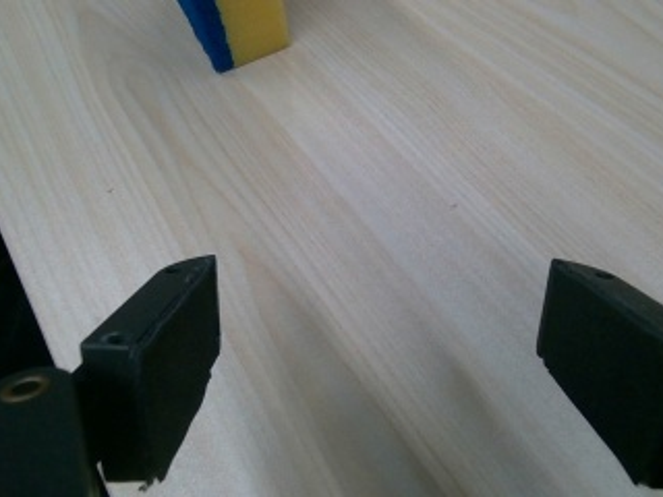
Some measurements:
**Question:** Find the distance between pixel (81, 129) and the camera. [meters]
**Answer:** About 0.182 m

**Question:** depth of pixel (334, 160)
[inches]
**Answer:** About 6.5 in

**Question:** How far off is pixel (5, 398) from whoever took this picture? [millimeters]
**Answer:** About 59 mm

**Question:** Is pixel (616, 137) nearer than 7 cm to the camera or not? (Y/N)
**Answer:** N

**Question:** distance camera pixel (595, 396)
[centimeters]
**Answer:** About 8.0 cm

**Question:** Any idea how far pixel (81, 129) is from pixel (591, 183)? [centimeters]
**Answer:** About 19.4 cm

